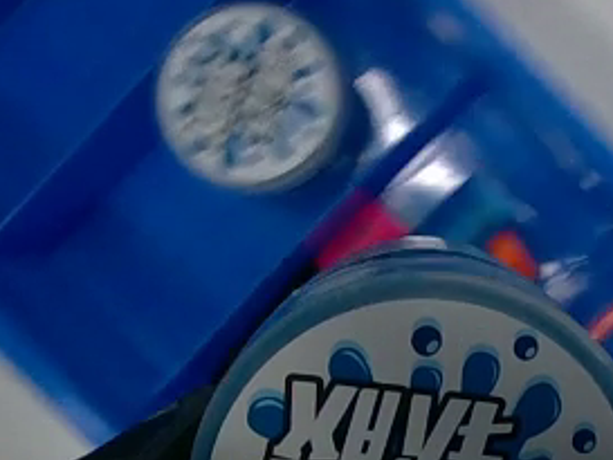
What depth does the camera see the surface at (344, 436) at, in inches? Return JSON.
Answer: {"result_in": 4.4}
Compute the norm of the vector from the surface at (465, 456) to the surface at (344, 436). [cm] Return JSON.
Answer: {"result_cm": 1.6}
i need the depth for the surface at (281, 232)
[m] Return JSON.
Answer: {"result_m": 0.379}
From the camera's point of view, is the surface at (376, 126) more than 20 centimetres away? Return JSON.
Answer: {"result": true}
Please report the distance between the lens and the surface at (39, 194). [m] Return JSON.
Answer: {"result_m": 0.343}
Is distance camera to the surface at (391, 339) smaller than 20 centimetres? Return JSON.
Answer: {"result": true}
